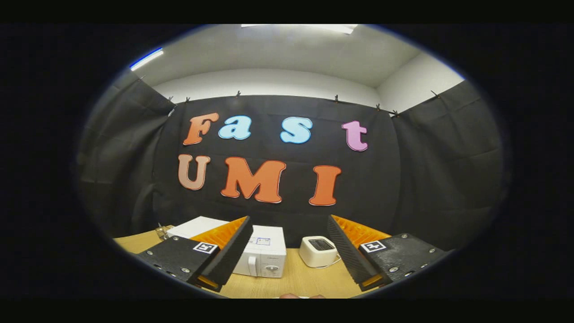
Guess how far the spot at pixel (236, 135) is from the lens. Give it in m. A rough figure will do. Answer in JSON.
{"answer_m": 0.94}
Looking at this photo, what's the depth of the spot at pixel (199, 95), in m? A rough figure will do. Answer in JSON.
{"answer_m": 1.38}
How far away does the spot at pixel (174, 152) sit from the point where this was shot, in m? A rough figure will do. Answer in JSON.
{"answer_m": 0.91}
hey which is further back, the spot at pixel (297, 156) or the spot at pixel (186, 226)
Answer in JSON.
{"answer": "spot at pixel (297, 156)"}
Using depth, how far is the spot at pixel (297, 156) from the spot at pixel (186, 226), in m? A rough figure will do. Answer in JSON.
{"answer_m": 0.77}
